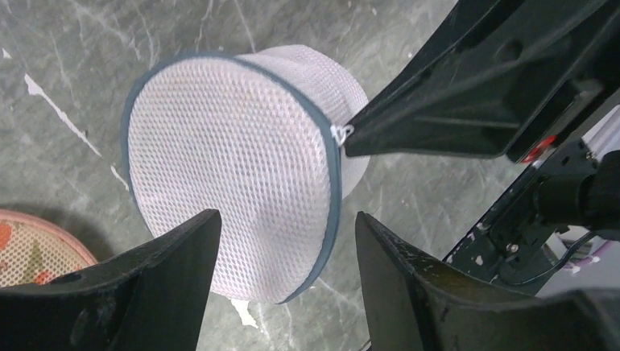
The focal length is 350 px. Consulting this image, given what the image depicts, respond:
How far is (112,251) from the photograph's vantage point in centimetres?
32.5

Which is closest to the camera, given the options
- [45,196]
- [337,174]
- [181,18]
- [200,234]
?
[200,234]

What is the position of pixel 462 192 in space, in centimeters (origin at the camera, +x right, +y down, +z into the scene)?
(18.8, 2.1, 43.1)

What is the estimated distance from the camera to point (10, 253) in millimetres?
266

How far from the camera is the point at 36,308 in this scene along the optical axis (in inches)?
1.81

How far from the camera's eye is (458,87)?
14.1cm

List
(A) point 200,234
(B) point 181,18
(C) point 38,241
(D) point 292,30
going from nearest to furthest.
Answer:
(A) point 200,234, (C) point 38,241, (B) point 181,18, (D) point 292,30

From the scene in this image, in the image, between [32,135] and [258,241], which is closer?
[258,241]

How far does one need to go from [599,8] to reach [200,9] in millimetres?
345

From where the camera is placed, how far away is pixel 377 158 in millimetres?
403

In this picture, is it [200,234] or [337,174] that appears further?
[337,174]

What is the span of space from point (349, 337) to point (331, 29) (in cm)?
34.7

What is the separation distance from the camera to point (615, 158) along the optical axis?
354mm

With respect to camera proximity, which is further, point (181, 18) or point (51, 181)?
point (181, 18)

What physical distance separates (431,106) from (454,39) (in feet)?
0.10

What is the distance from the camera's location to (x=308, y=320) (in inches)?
14.61

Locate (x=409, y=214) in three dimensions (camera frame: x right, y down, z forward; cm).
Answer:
(11.6, 4.6, 41.0)

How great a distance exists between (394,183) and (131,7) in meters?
0.34

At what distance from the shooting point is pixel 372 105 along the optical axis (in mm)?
165

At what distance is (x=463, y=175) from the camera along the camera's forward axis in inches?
17.05

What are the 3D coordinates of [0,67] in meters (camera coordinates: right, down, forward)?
(-0.285, -0.100, 0.310)

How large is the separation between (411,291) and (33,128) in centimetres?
37.4

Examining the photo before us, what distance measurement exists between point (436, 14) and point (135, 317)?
0.47 meters
